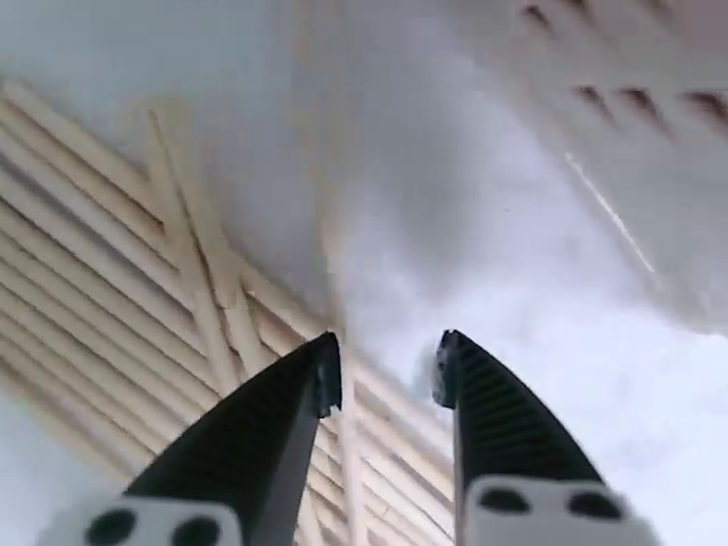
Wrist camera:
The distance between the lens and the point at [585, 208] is 15 centimetres.
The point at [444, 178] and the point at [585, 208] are 4 centimetres apart.
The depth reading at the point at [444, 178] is 15 centimetres.
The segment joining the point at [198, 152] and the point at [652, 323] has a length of 14 centimetres.
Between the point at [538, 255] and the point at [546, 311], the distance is 2 centimetres.
